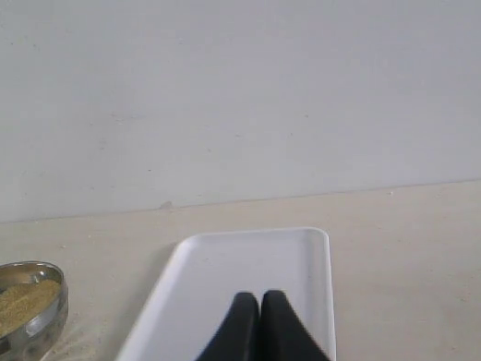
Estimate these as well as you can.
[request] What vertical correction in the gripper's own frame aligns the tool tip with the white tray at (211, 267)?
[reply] It's 0.193 m down.
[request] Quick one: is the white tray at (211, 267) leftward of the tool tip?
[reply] yes
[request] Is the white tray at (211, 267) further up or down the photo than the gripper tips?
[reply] The white tray at (211, 267) is further up in the photo.
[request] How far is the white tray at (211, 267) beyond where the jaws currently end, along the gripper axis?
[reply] 0.385 m from the fingertips.
